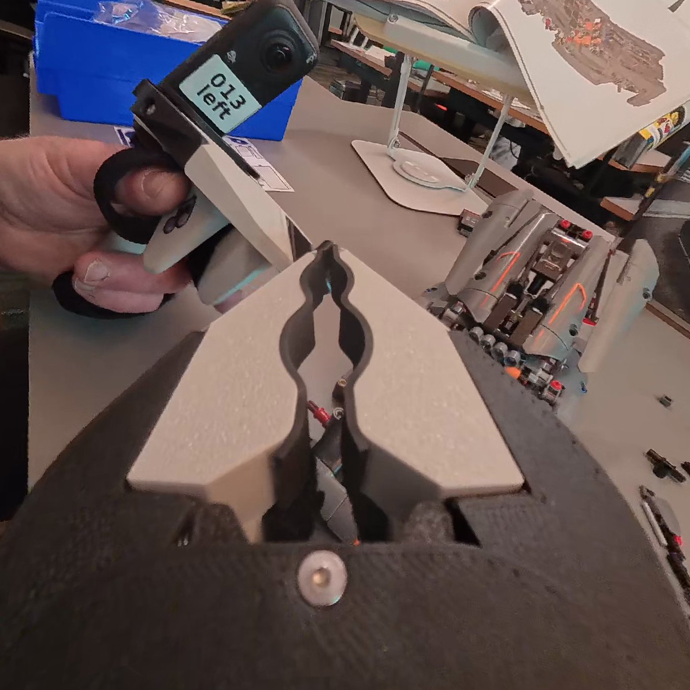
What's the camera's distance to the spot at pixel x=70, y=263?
Roughly 22.4 centimeters
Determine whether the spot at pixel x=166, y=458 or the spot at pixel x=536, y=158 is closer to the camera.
The spot at pixel x=166, y=458
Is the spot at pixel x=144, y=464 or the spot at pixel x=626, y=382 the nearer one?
The spot at pixel x=144, y=464
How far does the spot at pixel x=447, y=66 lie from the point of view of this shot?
Roughly 46.2 centimeters
